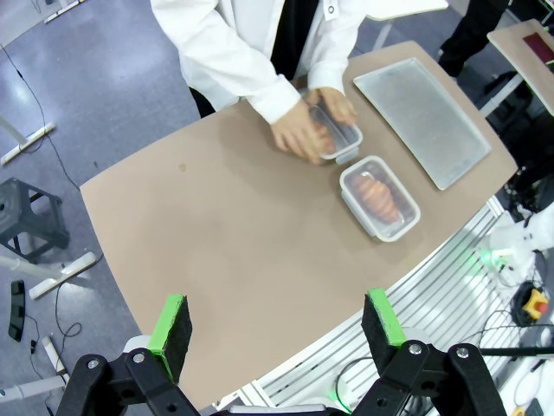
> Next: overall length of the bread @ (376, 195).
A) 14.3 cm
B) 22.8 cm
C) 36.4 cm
A)
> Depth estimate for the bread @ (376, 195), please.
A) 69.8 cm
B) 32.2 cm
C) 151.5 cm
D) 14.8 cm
A)
